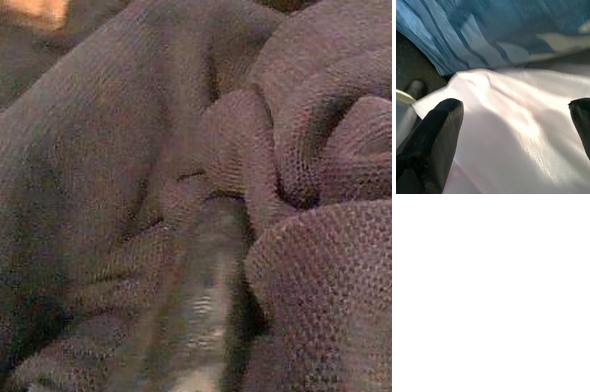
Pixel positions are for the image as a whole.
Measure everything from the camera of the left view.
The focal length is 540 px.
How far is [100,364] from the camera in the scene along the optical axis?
9.1 centimetres

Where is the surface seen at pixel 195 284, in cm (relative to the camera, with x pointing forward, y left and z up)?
(6.7, 0.0, -1.1)

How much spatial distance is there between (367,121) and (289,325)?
34 mm

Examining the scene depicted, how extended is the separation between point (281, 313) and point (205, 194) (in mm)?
43

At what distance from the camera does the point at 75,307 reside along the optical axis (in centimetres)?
11.3

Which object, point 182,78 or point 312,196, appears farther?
point 182,78

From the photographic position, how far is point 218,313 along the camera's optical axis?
0.210ft

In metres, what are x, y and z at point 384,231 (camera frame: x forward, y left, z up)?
(0.061, -0.022, -0.004)

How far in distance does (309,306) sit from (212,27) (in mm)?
72

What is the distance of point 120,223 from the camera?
0.114 m

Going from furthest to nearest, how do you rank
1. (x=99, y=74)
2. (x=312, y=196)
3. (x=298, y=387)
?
(x=99, y=74) > (x=312, y=196) > (x=298, y=387)

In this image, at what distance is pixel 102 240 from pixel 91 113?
26mm

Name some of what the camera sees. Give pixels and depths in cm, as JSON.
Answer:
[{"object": "bunched dark knit garment", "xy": [364, 127], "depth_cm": 7.7}]

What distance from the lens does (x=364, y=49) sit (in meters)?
0.088

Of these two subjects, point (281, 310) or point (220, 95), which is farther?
point (220, 95)

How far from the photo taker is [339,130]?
8.0cm

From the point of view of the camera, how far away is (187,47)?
11.2 centimetres

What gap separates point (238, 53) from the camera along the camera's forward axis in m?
0.112
